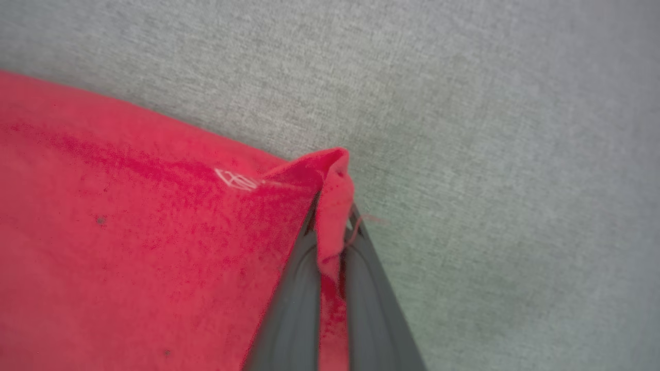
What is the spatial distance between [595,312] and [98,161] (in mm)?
249

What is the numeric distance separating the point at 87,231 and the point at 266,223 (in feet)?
0.232

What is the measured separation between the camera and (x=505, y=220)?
0.118 metres

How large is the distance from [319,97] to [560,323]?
0.549 ft

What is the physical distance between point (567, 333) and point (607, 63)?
0.145 metres

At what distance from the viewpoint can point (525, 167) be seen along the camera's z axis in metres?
0.118

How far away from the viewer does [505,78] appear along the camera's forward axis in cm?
11.7

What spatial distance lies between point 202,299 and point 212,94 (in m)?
0.085

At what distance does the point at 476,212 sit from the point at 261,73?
4.48 inches

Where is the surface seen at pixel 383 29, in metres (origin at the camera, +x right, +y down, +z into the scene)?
(0.024, -0.068, 0.110)

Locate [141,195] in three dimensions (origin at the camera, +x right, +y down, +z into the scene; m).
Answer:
(-0.074, 0.005, 0.098)

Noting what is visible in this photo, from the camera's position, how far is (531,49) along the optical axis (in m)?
0.119

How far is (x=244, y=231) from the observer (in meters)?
0.103

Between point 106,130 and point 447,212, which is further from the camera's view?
point 447,212

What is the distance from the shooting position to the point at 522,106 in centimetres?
11.8

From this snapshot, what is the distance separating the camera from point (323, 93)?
0.352 ft

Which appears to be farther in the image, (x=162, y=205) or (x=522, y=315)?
(x=522, y=315)

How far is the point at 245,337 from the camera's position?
0.343ft

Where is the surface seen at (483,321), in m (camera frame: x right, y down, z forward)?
(0.075, 0.067, 0.120)

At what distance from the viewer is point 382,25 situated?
4.33 inches
